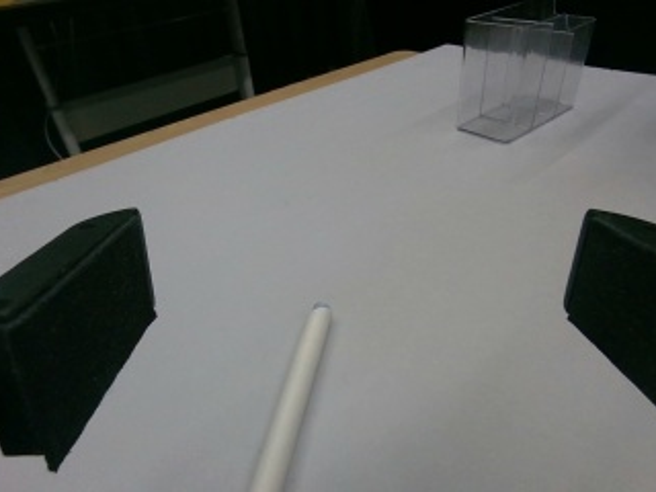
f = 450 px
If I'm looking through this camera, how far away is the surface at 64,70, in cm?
173 cm
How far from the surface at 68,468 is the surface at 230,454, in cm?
7 cm
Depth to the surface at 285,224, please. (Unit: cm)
34 cm
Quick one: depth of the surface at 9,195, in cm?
42 cm
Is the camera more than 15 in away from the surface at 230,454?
No
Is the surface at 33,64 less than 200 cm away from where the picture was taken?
Yes
